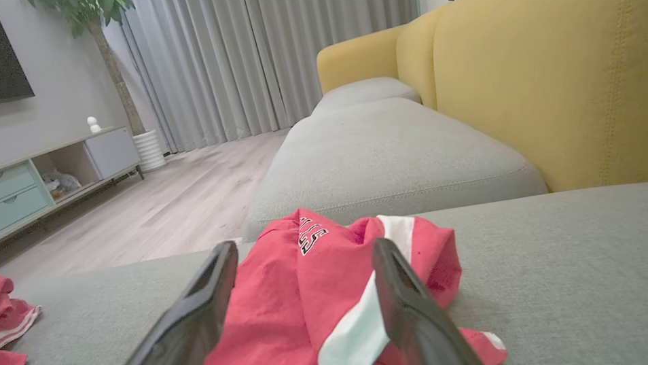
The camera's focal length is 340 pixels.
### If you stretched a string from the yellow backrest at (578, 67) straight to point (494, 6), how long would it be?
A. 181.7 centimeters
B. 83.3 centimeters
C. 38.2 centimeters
C. 38.2 centimeters

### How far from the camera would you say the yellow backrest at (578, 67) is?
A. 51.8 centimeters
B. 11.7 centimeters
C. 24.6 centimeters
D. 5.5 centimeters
A. 51.8 centimeters

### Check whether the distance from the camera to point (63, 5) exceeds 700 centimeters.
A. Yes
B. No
B. No

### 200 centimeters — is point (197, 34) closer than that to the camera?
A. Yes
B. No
B. No

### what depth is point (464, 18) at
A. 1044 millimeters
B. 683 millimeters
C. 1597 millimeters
A. 1044 millimeters

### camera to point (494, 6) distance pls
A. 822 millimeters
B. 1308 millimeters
A. 822 millimeters

